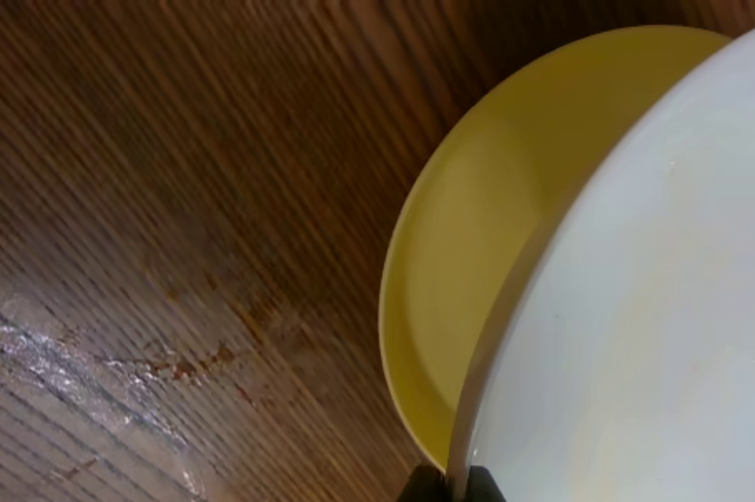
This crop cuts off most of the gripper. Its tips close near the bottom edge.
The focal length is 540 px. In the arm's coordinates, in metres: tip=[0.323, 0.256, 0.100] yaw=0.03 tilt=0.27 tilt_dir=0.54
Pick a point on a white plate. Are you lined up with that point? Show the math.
White plate: at (724, 388)
Spot straight below the gripper: (382, 315)
Gap right in the image ~ 0.056 m
Gap up in the image ~ 0.013 m, ignoring height (the point only appears below the landing spot because of the viewpoint)
Image right, in the arm's axes = (cos(yaw), sin(yaw)) = (cos(0.03), sin(0.03)) = (1.000, 0.030)
Image up, in the arm's axes = (-sin(yaw), cos(yaw)) = (-0.030, 1.000)
Move = gap right * image right + gap up * image up = 0.056 * (1.000, 0.030) + 0.013 * (-0.030, 1.000) = (0.056, 0.015) m
Goal = tip + move = (0.323, 0.256) + (0.056, 0.015) = (0.379, 0.271) m
Distance to move = sqrt(0.056**2 + 0.015**2) = 0.058 m
Lined up (within 0.02 m)? 0.058 >= 0.02, so no
